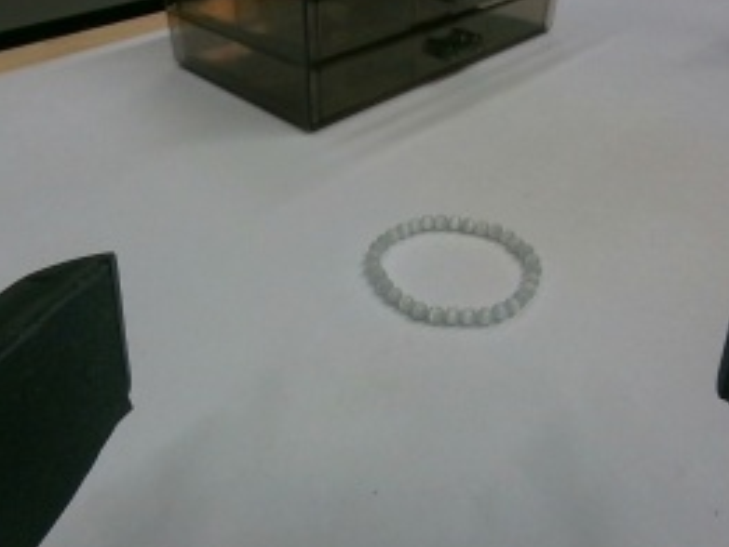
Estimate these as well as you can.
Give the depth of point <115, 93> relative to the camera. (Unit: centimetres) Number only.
35.5

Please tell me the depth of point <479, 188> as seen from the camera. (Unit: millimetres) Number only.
280

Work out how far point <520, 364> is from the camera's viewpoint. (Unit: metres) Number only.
0.200

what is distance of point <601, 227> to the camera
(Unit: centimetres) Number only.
25.7

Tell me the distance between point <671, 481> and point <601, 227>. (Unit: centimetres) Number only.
11.9

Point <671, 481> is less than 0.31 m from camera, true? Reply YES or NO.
YES

